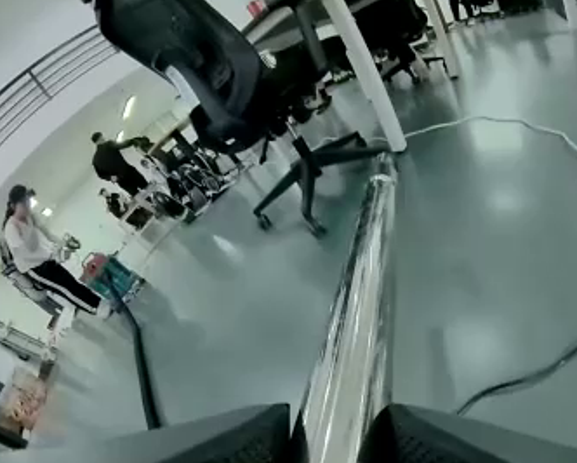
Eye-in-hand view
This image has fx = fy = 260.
Operator: Tell me if the spot at (259, 354) is beyond 100cm from the camera. Reply YES or NO.
Robot: NO.
Operator: Now find how far the spot at (518, 237) is from the spot at (259, 354).
Robot: It's about 72.2cm.
Operator: Can you tell me which is farther away, the spot at (275, 288) or the spot at (518, 244)?
Robot: It's the spot at (275, 288).
Operator: How long would a straight line from the spot at (275, 288) to the spot at (160, 350) be?
Robot: It comes to 66.3cm.
Operator: Distance from camera to the spot at (412, 194) minus distance to the spot at (551, 208): what is it?
Robot: 35.6cm.
